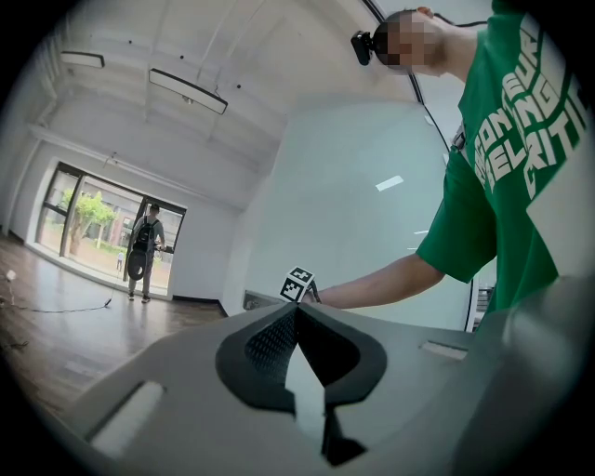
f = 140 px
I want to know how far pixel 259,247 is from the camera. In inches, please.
65.5 in
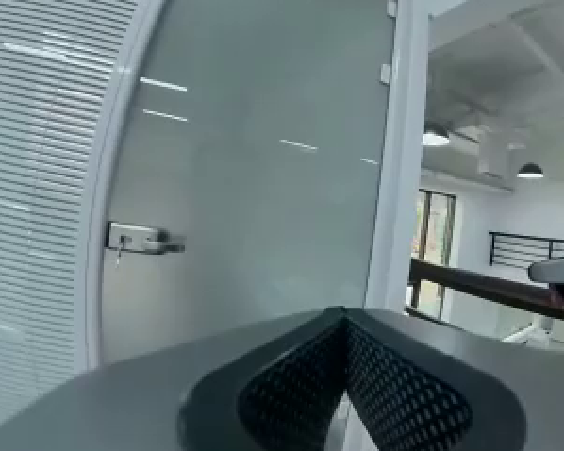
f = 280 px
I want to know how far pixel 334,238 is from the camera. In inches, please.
37.3 in
